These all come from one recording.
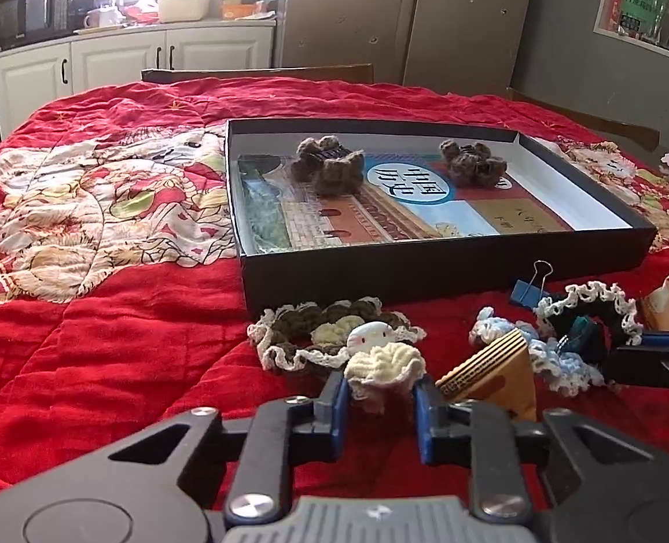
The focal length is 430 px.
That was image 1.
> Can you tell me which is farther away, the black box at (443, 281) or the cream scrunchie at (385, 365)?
The black box
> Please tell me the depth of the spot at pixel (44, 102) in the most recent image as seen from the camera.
Roughly 151.2 cm
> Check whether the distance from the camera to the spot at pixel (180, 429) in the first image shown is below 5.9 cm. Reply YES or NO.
NO
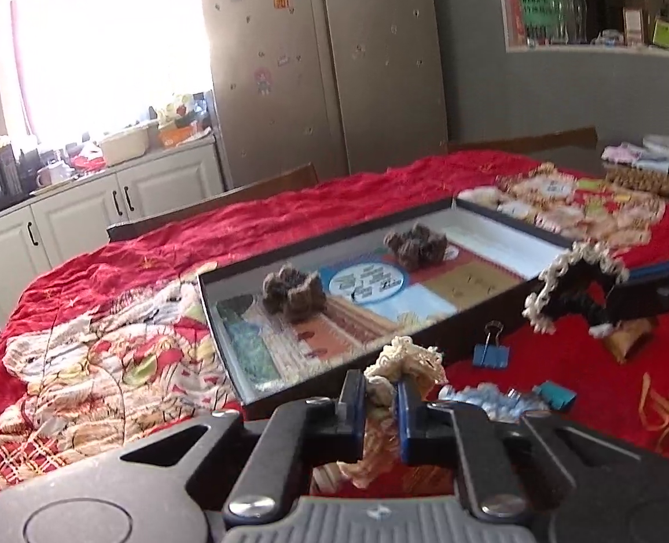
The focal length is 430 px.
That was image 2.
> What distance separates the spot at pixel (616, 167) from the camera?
Roughly 71.9 cm
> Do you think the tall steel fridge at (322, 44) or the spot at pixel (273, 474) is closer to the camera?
The spot at pixel (273, 474)
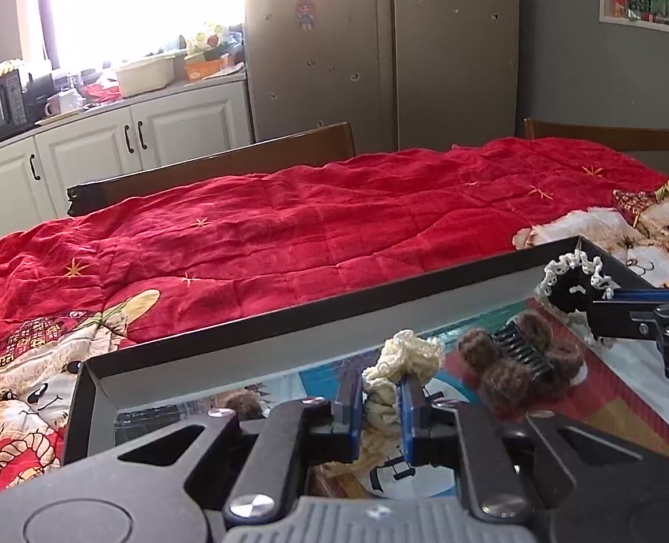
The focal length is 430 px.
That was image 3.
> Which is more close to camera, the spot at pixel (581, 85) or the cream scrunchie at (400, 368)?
The cream scrunchie at (400, 368)
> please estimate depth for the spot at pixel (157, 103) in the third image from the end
Roughly 51.7 cm
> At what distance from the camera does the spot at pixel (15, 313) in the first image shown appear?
Roughly 20.4 cm
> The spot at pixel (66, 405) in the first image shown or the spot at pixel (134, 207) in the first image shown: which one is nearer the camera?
The spot at pixel (66, 405) in the first image shown
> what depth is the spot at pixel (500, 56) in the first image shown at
Roughly 145.2 cm
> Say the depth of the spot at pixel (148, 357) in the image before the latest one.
Roughly 37.1 cm
